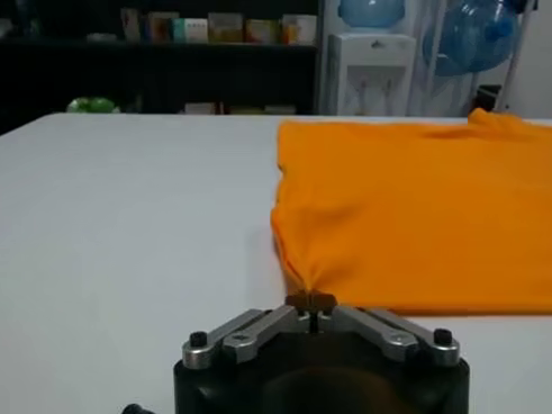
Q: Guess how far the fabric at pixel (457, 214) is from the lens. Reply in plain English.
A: It's 34.1 cm away.
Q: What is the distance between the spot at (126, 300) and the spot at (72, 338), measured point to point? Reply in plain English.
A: About 3.7 cm.
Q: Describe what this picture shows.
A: A robot gripper is at the edge of a piece of orange fabric lying on a white table, with a dark shelf and a water dispenser in the background.
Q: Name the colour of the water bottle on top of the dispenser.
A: The water bottle is blue.
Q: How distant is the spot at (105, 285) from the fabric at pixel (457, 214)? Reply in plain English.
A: Roughly 30.5 cm in a straight line.
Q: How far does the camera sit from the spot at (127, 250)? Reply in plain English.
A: The depth is 29.9 cm.
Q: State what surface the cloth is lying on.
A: A white tabletop
